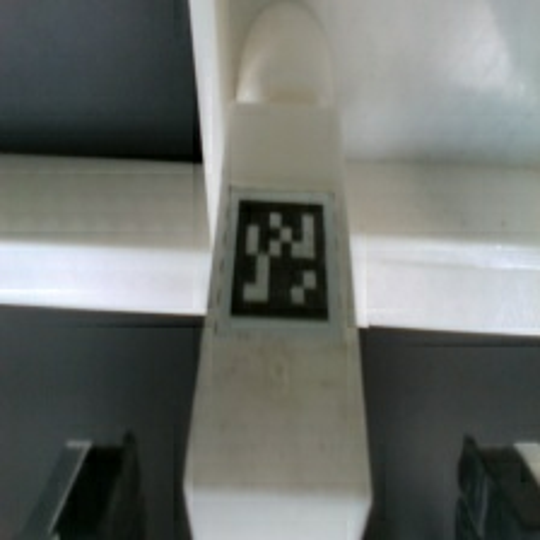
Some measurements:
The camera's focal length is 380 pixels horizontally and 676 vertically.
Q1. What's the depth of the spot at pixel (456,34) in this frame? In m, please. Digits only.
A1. 0.132

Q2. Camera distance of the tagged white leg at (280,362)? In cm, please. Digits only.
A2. 6.9

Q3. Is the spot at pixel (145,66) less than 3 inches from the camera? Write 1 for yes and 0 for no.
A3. 0

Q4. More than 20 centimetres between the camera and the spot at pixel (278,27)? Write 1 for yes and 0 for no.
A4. 0

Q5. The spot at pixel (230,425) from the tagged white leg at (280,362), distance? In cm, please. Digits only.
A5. 1.1

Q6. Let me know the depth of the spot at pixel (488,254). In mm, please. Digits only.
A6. 137

